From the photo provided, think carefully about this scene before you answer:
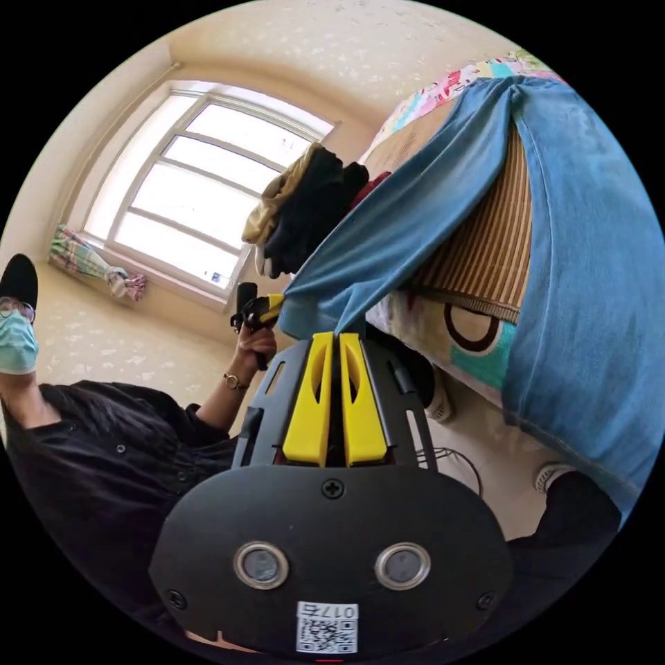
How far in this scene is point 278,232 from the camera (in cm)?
45.6

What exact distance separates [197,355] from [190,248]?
0.85m

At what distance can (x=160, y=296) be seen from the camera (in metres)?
1.08

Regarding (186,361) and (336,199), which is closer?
(336,199)

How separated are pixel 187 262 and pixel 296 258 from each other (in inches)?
50.57

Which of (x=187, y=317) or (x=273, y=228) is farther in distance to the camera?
(x=187, y=317)

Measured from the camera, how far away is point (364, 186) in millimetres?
454

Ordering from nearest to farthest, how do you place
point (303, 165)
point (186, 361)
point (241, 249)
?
point (303, 165) < point (186, 361) < point (241, 249)

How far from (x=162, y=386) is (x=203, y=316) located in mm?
741

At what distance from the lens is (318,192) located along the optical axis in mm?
416

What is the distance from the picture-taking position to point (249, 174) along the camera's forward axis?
1.12 m

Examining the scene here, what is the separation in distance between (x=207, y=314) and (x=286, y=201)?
1.22 metres

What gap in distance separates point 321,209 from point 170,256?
1.46 metres

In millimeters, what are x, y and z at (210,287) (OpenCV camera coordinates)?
(-940, -393, 1292)

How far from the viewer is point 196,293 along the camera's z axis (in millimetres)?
1188

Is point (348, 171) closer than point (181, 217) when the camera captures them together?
Yes

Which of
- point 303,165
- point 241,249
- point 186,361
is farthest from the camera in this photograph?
point 241,249

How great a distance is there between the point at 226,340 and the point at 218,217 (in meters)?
0.99

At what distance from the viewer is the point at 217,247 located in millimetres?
1249

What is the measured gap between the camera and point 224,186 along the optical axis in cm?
109.5

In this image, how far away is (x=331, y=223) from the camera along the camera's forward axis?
0.46 m

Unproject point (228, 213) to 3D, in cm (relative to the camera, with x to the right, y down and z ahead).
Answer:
(-81.0, -97.1, 119.6)

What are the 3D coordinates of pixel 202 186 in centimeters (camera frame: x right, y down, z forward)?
(-102.0, -119.2, 103.2)
